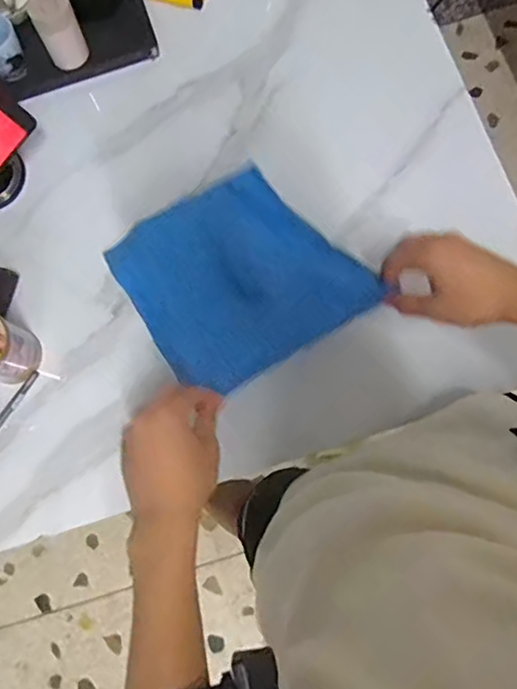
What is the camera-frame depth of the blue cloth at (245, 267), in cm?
60.5
